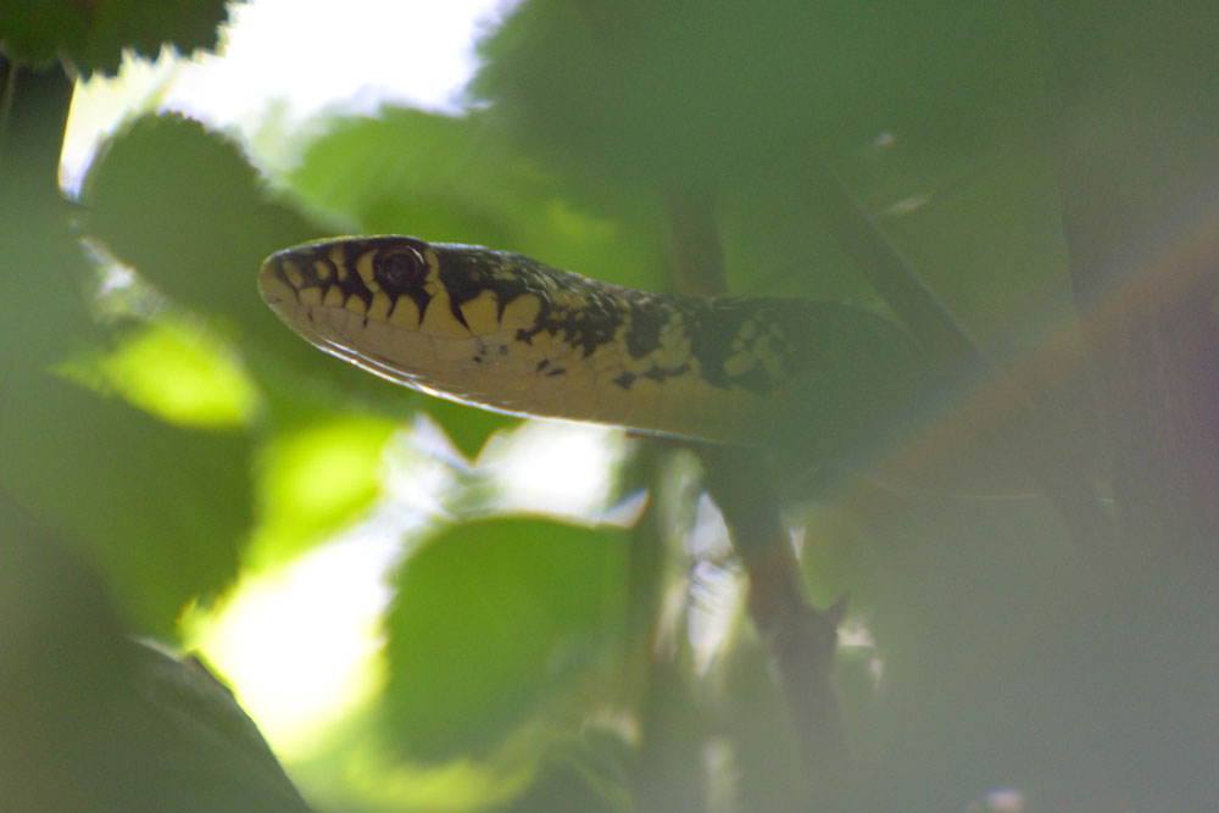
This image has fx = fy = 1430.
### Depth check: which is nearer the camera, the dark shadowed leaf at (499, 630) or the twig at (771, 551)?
The twig is closer.

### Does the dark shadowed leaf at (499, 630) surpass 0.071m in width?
No

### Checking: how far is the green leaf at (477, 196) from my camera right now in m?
About 0.192m from the camera.

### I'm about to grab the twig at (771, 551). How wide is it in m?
0.006m, roughly.

